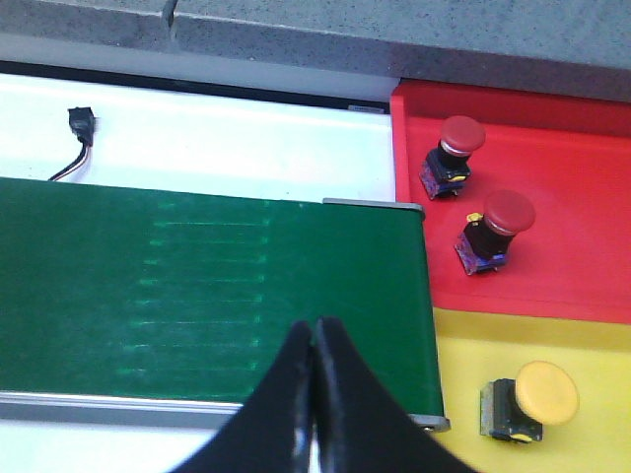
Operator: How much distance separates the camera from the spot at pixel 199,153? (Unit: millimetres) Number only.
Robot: 469
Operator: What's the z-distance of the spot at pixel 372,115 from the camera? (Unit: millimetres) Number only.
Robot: 521
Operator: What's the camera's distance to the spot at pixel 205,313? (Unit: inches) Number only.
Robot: 12.2
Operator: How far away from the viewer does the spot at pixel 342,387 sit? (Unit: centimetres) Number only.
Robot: 8.2
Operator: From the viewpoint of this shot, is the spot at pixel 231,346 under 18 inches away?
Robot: yes
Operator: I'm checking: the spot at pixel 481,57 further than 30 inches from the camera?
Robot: no
